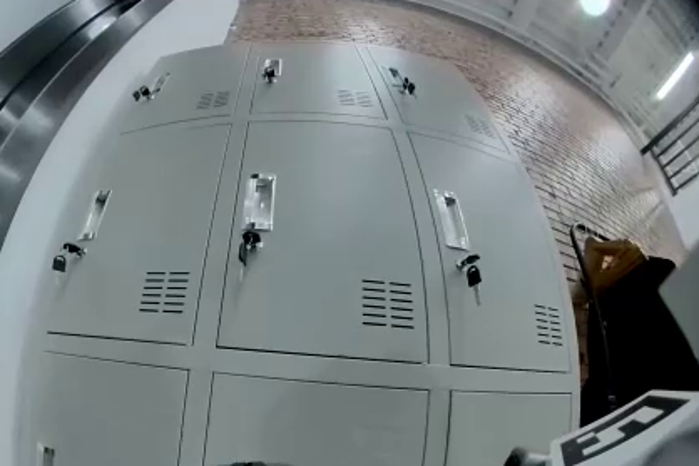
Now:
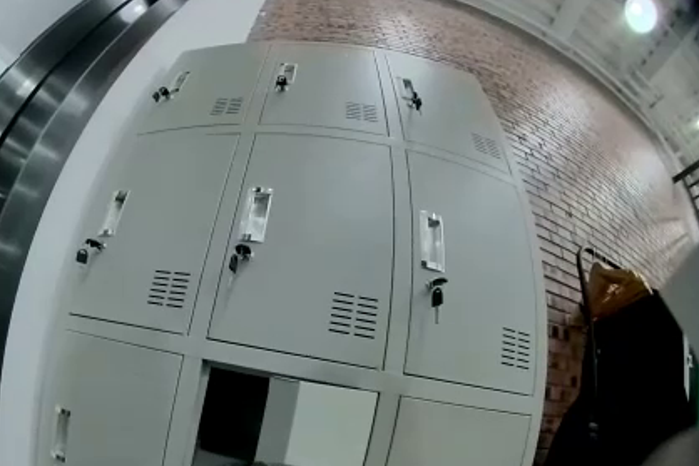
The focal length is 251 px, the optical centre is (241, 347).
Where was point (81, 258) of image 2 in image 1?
[58, 265]
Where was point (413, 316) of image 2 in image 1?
[450, 300]
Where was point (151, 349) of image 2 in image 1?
[148, 366]
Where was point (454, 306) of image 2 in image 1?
[486, 285]
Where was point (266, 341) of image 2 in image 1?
[290, 344]
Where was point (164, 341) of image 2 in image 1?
[164, 355]
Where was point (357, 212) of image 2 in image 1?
[370, 194]
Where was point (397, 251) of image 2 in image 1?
[420, 231]
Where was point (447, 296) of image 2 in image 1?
[481, 274]
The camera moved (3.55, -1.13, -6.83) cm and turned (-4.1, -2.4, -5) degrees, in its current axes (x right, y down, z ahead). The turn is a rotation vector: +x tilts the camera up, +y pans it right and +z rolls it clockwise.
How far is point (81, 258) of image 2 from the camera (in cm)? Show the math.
Match in image 1: (58, 265)
Lens distortion: too large to triangulate
Depth by eye ~ 40.0 cm
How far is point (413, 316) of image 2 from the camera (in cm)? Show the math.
Match in image 1: (450, 300)
Lens distortion: too large to triangulate
Depth by eye ~ 32.2 cm
